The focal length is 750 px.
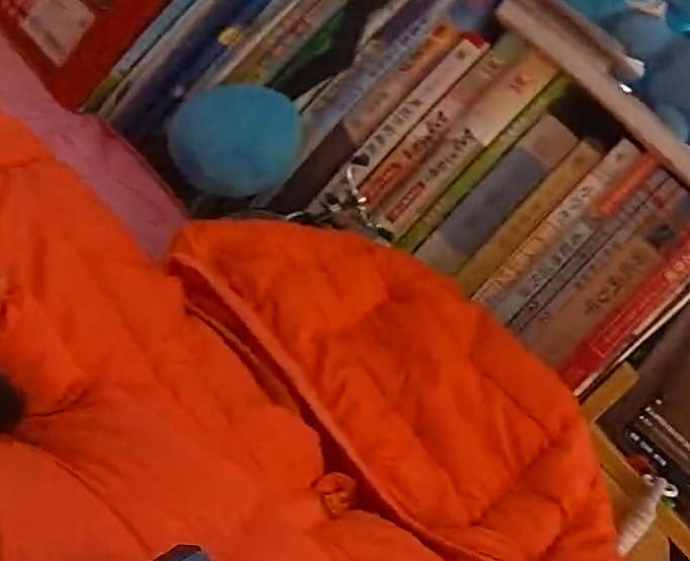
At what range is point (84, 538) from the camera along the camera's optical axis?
162 mm

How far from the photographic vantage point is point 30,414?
202 millimetres

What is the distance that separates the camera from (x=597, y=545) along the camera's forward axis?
0.32 metres

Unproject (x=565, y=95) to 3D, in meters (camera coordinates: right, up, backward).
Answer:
(0.132, 0.116, -0.443)

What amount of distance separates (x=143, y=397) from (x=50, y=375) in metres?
0.03

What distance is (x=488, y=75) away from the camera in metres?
0.46

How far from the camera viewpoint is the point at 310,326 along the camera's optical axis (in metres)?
0.32

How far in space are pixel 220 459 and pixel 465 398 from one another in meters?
0.17

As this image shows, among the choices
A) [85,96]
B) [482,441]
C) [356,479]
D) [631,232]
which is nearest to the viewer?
[356,479]

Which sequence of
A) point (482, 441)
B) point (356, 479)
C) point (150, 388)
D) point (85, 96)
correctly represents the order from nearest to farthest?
point (150, 388)
point (356, 479)
point (482, 441)
point (85, 96)

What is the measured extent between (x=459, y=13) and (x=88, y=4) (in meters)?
0.25

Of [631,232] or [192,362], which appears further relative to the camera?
[631,232]

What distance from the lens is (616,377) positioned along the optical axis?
39.6 cm

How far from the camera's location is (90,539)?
163 millimetres

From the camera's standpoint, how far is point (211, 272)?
1.013 feet

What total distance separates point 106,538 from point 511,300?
0.33 m

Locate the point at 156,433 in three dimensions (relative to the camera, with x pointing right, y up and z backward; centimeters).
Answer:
(-5.4, -4.2, -20.7)

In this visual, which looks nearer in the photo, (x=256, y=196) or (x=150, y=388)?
(x=150, y=388)

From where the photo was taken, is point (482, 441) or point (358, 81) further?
point (358, 81)

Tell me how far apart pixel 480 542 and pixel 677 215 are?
0.795ft

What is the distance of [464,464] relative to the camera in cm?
33.4

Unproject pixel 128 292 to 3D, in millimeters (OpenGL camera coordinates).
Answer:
(-76, -3, -258)

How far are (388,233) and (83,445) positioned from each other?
0.954ft
